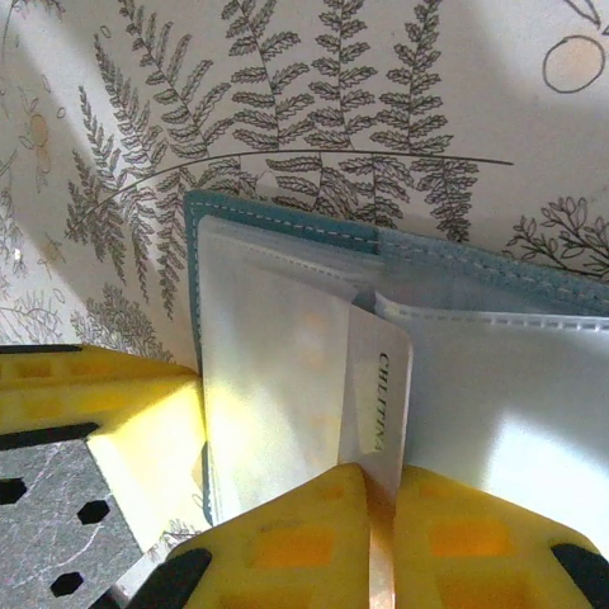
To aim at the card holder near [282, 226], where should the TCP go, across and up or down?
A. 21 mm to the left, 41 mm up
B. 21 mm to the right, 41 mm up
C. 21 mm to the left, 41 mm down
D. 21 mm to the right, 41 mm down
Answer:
A. 21 mm to the left, 41 mm up
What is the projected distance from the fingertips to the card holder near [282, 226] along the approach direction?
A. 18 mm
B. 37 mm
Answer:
B. 37 mm
